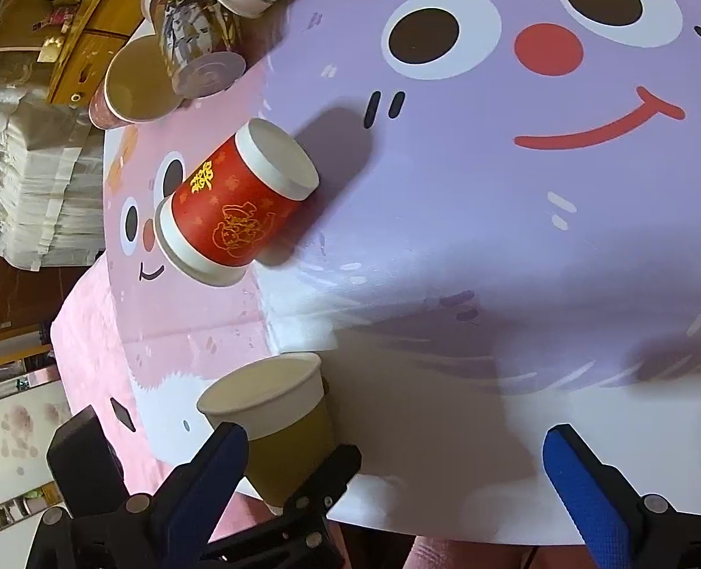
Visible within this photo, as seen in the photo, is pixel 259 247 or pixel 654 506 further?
pixel 259 247

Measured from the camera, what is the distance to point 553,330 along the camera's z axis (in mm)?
146

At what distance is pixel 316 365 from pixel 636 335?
0.548 ft

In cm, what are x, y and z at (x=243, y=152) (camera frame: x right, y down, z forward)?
(-5.2, -6.4, 15.8)

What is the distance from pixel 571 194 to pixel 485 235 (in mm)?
46

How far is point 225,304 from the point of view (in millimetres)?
270

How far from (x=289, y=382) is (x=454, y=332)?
88 millimetres

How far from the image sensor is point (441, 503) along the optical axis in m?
0.183

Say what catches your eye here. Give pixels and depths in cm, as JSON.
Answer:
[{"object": "table", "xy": [555, 279], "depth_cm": 14.4}]

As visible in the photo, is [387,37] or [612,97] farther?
[387,37]

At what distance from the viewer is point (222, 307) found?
273 millimetres

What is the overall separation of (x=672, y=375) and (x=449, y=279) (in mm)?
123

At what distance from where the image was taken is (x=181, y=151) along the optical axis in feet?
0.981

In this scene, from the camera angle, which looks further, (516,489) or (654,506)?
(516,489)

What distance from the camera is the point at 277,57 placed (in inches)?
8.95

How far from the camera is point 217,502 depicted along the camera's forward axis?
0.082 m

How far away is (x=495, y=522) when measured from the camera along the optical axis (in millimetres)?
165

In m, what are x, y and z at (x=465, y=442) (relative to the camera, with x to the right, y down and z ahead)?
(0.061, 0.085, 0.173)
